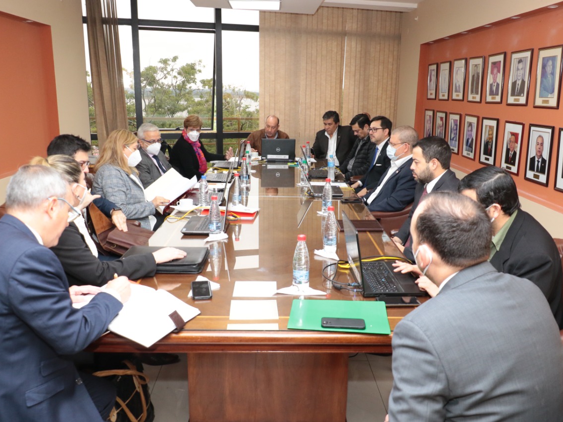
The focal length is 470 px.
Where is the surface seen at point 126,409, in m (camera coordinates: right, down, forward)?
(-0.70, 0.89, 2.12)

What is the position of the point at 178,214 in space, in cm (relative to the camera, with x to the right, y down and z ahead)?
(-78, 3, 353)

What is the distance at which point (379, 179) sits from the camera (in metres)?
5.12

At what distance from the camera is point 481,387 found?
115 cm

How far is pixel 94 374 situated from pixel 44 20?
4859 mm

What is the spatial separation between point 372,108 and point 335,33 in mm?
1403

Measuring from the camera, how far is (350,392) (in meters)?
2.73

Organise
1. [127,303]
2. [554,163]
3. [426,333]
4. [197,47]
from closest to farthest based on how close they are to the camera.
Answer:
[426,333] → [127,303] → [554,163] → [197,47]

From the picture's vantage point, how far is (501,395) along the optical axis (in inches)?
46.1

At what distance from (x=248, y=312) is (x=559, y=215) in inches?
132

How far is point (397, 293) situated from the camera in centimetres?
200

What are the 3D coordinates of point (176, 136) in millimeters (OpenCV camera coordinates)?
(-1736, -1231, 7731)

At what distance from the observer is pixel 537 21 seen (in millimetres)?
4412

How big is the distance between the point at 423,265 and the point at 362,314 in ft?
1.65

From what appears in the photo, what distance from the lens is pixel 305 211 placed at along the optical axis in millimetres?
3623

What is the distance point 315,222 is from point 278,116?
16.3ft

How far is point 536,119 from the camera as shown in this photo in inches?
173

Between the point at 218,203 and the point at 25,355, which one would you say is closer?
the point at 25,355

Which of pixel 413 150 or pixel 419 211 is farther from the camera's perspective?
pixel 413 150

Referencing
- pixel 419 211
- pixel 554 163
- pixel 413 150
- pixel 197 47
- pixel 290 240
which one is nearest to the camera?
pixel 419 211

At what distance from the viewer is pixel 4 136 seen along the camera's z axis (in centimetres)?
482

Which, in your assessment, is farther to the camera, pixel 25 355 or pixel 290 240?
pixel 290 240

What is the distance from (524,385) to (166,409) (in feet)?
6.46
